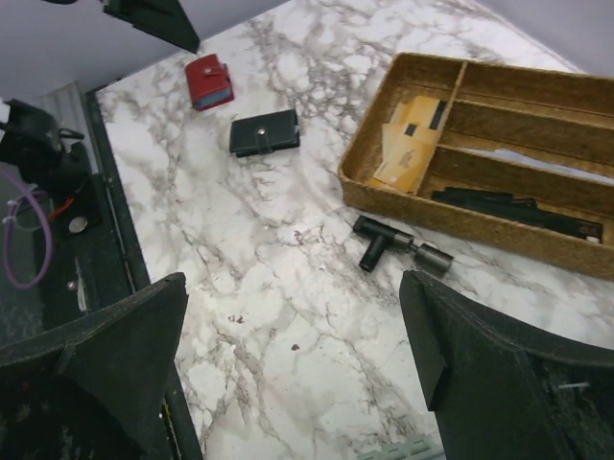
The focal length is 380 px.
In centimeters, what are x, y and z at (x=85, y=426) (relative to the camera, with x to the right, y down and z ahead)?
(-5.1, 4.4, 8.4)

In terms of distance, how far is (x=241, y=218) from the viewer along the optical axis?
544mm

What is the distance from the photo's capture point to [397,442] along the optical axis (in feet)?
1.245

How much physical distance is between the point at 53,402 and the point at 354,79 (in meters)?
0.655

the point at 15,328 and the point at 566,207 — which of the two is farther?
the point at 15,328

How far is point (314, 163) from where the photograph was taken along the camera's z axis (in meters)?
0.569

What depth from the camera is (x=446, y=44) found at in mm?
648

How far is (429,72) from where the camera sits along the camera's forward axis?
570mm

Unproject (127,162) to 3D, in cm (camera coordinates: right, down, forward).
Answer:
(-31.3, -12.1, 64.0)

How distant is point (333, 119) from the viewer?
1.989 feet

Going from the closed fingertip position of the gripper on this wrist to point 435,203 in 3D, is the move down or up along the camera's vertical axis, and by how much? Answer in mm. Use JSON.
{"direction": "up", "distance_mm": 53}

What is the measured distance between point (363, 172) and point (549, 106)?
0.287m

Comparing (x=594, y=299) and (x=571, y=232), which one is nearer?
(x=594, y=299)

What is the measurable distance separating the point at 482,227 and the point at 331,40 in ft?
1.557

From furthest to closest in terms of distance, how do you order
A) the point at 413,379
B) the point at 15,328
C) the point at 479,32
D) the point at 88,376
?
the point at 479,32 → the point at 15,328 → the point at 413,379 → the point at 88,376

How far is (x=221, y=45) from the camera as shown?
29.73 inches

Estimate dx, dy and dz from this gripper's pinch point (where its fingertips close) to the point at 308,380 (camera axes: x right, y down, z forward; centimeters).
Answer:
(0.4, 14.7, 27.3)

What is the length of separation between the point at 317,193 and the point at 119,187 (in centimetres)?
33.4

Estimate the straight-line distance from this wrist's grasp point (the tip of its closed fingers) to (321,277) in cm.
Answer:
33.3

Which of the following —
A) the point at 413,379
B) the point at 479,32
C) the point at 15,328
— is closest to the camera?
the point at 413,379

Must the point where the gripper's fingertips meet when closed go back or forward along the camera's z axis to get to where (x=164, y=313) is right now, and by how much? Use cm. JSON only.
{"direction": "back", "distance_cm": 2.2}

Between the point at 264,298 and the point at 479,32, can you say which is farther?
the point at 479,32

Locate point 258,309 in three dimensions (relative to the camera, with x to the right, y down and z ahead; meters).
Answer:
(-0.065, 0.096, 0.472)

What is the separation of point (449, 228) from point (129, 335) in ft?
1.386

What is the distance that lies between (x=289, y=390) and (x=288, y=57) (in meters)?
0.577

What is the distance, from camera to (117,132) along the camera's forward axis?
68.2 centimetres

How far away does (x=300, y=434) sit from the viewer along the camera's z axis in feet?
1.303
